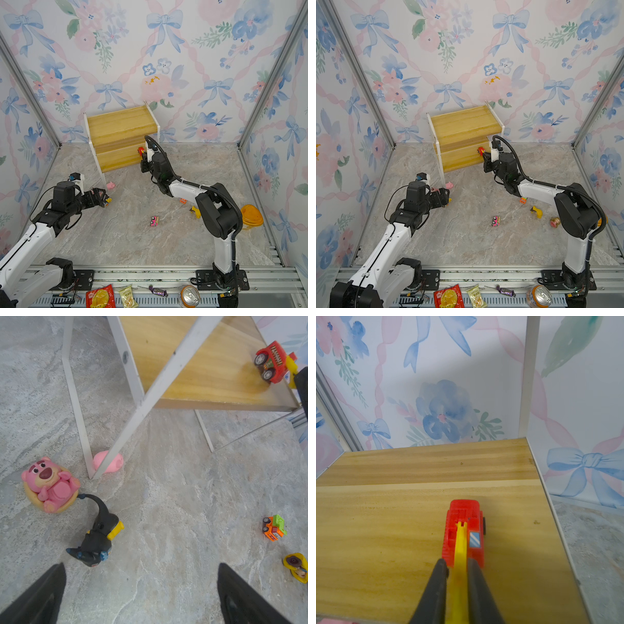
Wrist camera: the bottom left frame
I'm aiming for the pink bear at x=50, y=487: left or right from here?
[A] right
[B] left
B
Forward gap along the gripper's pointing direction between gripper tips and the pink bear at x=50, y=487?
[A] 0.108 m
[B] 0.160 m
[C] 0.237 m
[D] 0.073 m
A
